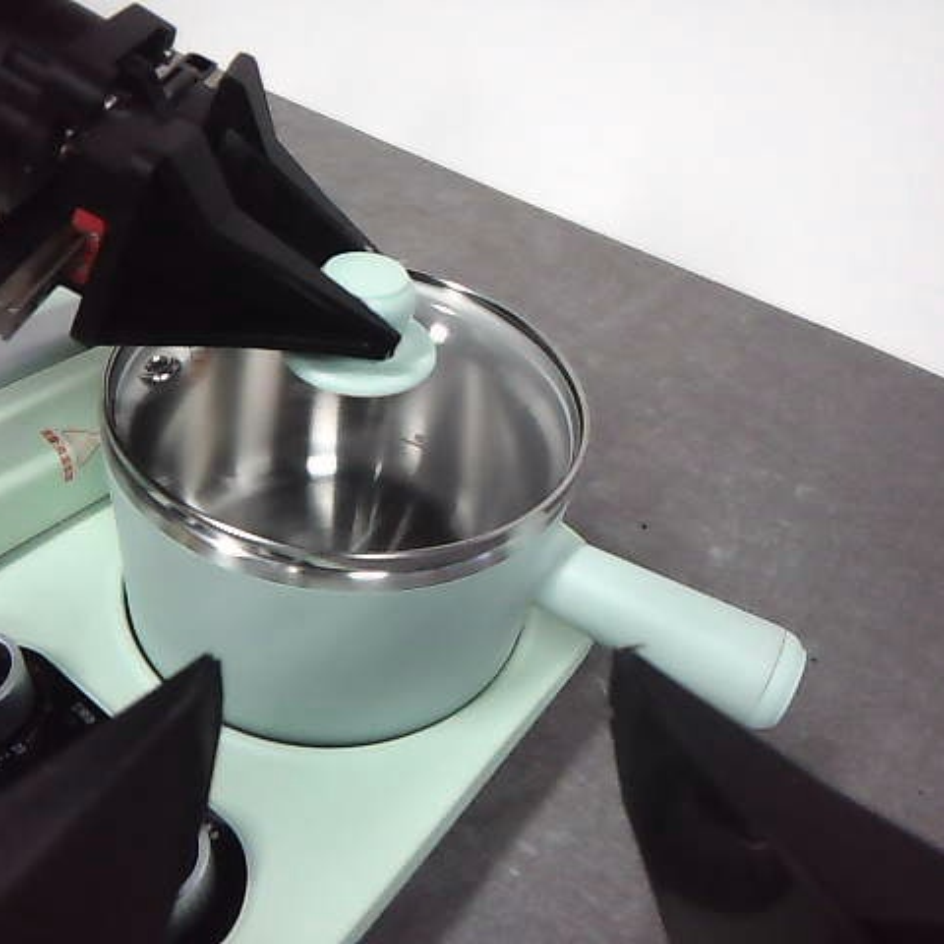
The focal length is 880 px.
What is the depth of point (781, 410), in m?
0.585
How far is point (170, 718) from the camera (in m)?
0.100
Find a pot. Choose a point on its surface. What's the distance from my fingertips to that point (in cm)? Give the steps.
Where the fingertips would meet: at (422, 681), depth ~ 12.3 cm
Pot: at (335, 561), depth ~ 23.7 cm
Ahead = object depth - fingertip depth = 23.7 - 12.3 = 11.4 cm
Right of the fingertips ~ -2.2 cm
Down from the fingertips ~ -0.5 cm
Straight-line distance = sqrt(ahead**2 + right**2 + down**2) = sqrt(11.4**2 + (-2.2)**2 + (-0.5)**2) = 11.6 cm
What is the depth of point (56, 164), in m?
0.223
